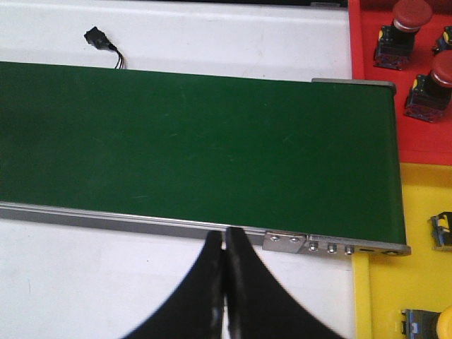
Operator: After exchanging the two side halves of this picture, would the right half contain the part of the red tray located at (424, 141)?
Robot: no
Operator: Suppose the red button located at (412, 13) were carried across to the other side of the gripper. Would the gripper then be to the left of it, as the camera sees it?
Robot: no
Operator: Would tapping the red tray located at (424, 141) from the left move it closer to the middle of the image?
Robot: no
